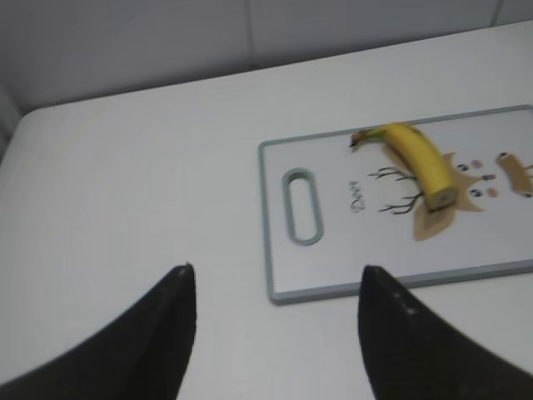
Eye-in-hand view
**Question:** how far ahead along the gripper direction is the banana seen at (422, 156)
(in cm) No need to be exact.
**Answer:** about 35 centimeters

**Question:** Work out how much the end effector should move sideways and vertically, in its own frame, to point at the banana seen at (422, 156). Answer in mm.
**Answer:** 171 millimeters to the right, 58 millimeters down

